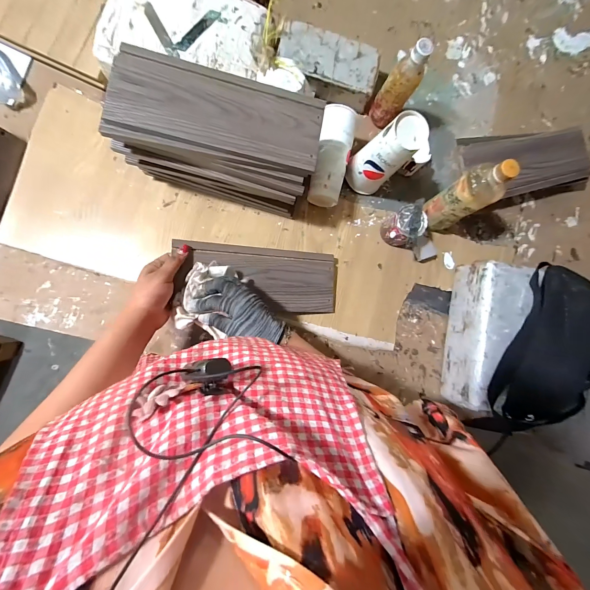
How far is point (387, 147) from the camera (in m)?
0.48
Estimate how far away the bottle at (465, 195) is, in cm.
52.1
